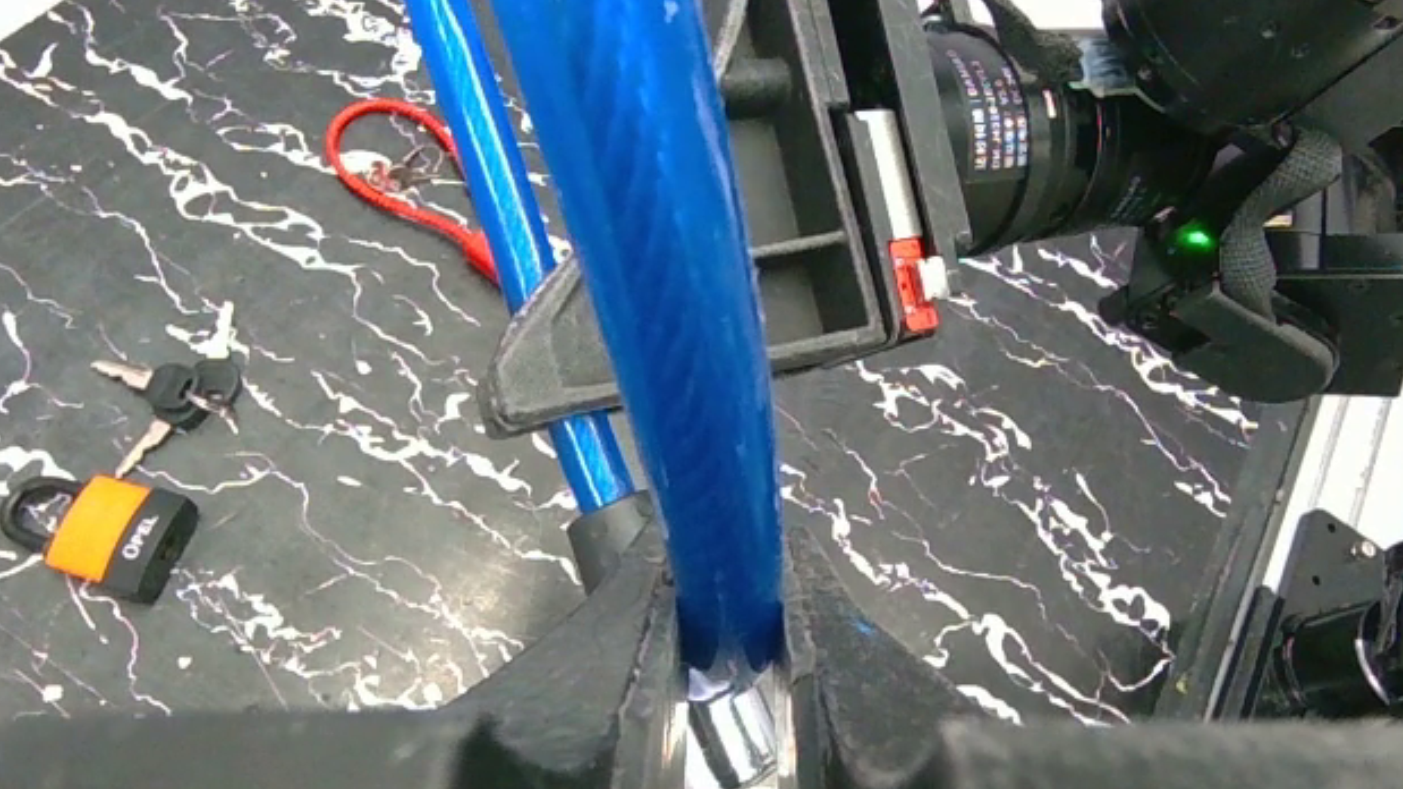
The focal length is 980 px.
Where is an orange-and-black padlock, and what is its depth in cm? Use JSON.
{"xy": [128, 522], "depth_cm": 40.8}
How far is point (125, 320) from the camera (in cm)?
46.3
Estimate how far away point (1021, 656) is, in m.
0.522
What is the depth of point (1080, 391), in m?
0.599
